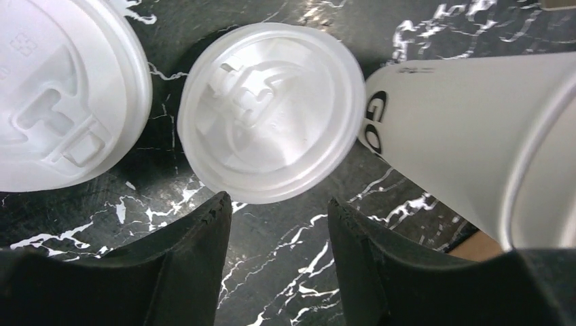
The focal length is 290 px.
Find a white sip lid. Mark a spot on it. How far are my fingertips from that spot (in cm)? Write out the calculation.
Where the fingertips would meet: at (278, 200), depth ≈ 14.9 cm
White sip lid: at (270, 115), depth ≈ 14.6 cm
Ahead = object depth - fingertip depth = 14.6 - 14.9 = -0.3 cm
Right of the fingertips ≈ -0.4 cm
Down from the fingertips ≈ -4.3 cm
Total distance = sqrt(ahead^2 + right^2 + down^2) = sqrt((-0.3)^2 + (-0.4)^2 + (-4.3)^2) = 4.3 cm
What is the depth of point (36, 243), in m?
0.149
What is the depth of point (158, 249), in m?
0.078
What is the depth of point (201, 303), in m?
0.094
